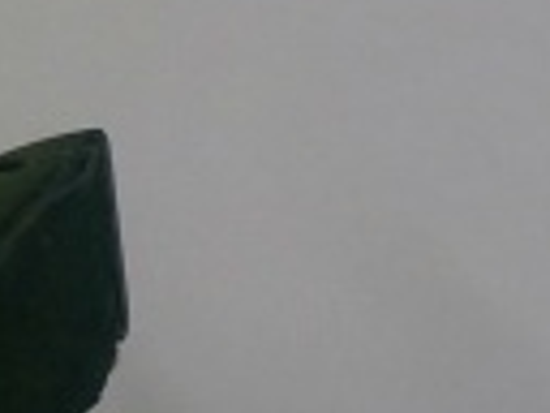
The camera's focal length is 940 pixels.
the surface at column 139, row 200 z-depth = 205 millimetres
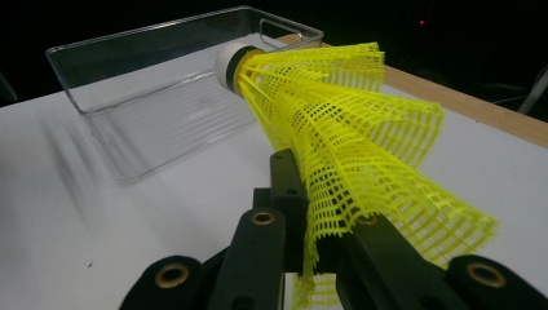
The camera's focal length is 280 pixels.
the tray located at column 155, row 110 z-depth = 232 millimetres
